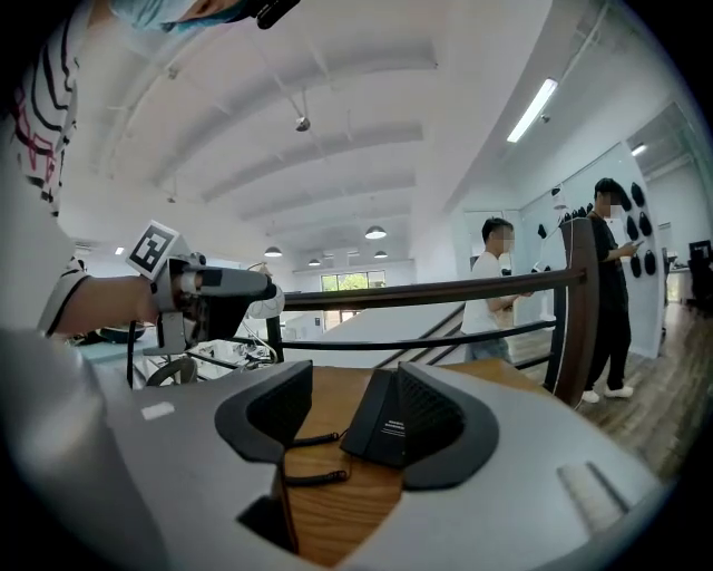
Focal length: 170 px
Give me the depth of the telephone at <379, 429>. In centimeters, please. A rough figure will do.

Roughly 26 cm.

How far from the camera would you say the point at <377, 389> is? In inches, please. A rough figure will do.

14 in, roughly.

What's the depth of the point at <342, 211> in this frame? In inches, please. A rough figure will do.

Its depth is about 204 in.

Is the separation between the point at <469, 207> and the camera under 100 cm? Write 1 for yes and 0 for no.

0

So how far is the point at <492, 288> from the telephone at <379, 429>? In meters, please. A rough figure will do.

Straight line: 0.66 m.

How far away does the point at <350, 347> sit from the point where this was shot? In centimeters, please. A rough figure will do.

It's roughly 70 cm from the lens.

